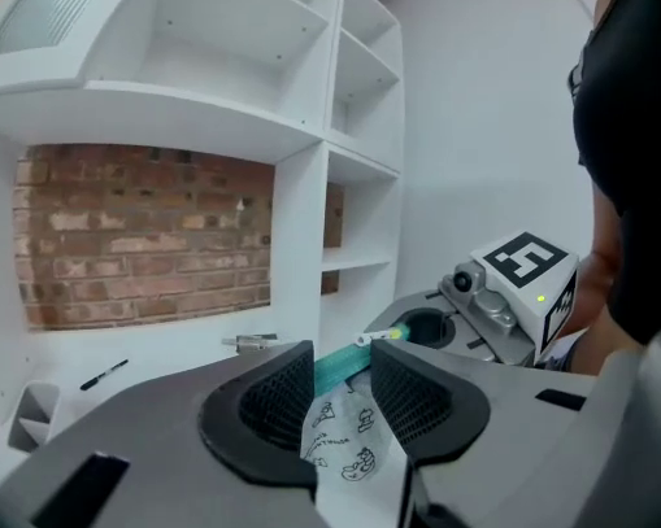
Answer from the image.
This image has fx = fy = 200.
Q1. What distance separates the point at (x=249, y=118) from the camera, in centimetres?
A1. I'd estimate 25.7 centimetres.

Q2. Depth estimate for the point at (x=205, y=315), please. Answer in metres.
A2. I'd say 0.547 metres.

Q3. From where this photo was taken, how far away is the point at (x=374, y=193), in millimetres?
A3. Depth: 585 millimetres.

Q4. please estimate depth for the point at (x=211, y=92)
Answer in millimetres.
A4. Roughly 355 millimetres.

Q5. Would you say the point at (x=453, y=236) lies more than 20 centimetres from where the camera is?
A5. yes

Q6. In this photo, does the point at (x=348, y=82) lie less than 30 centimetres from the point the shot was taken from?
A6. no

